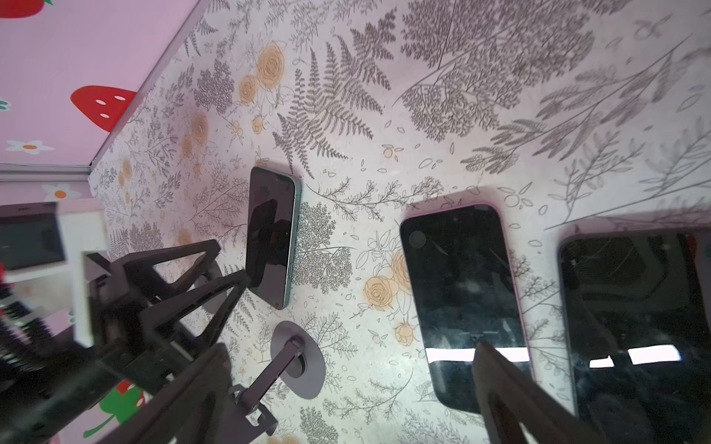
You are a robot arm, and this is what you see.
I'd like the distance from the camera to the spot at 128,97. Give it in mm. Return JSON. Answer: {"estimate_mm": 445}
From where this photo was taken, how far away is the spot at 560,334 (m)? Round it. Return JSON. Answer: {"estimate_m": 0.16}
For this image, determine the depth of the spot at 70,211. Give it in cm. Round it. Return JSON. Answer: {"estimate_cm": 15}
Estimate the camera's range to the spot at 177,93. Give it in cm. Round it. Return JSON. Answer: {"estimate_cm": 36}
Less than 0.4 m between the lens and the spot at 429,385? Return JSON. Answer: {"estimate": true}
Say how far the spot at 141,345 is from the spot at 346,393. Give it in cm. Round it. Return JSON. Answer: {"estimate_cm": 19}
